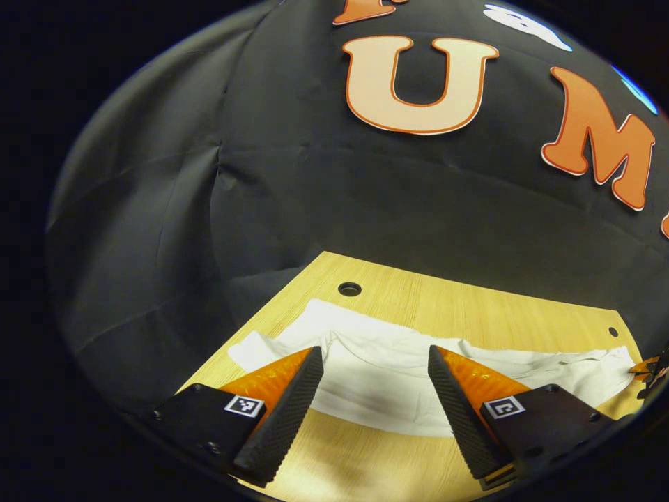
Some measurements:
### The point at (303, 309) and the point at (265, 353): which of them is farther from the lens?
The point at (303, 309).

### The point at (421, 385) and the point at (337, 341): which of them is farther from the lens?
The point at (337, 341).

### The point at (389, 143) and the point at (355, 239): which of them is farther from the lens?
The point at (355, 239).

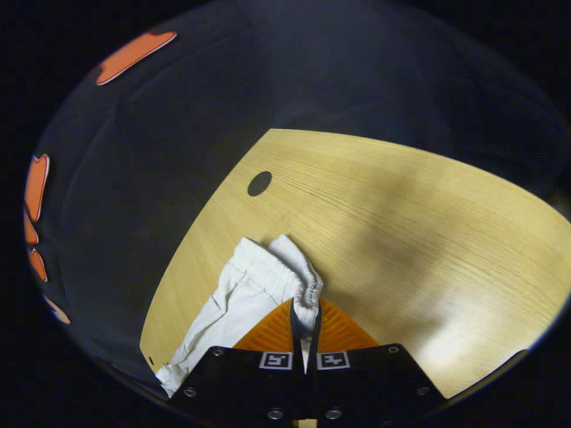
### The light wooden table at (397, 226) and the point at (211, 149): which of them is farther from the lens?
The point at (211, 149).

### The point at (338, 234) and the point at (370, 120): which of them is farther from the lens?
The point at (370, 120).

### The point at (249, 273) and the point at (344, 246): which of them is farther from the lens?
The point at (249, 273).

